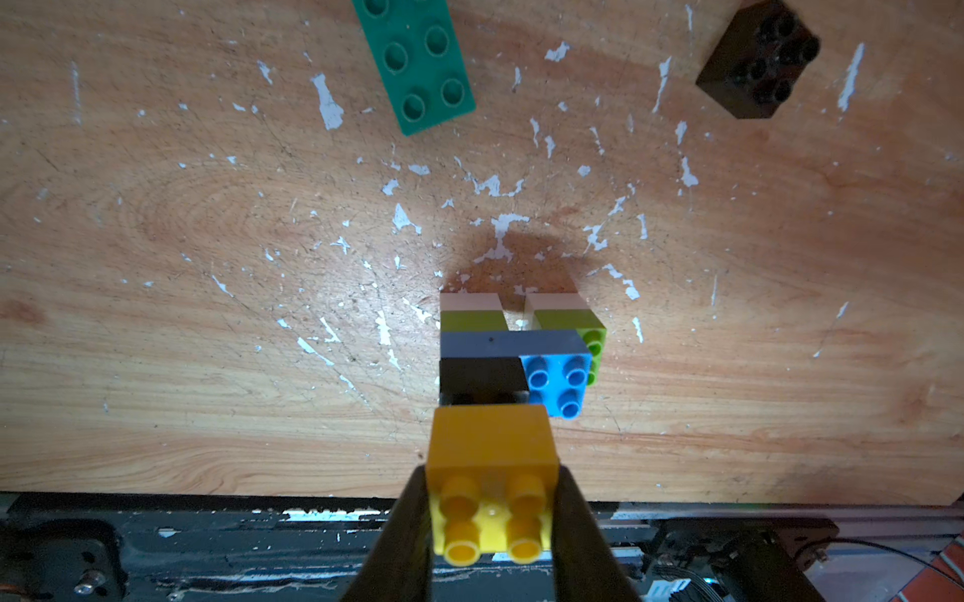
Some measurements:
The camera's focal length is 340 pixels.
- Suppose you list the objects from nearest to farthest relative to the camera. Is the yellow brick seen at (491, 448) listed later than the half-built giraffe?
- No
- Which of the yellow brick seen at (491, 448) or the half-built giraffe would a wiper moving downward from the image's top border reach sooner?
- The half-built giraffe
